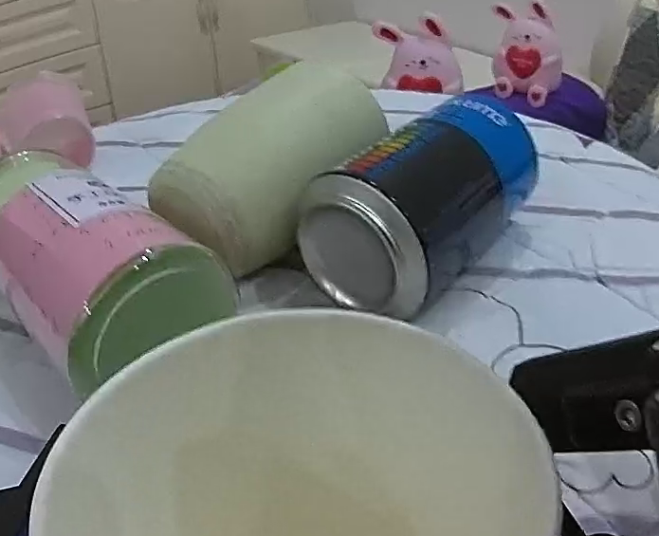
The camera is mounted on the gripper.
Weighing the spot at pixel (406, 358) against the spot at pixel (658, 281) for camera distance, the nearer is the spot at pixel (406, 358).
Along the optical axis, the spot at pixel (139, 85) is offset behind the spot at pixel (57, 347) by 1711 mm.
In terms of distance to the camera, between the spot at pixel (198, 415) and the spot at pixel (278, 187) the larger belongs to the spot at pixel (278, 187).
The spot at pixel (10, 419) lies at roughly 188 mm from the camera.
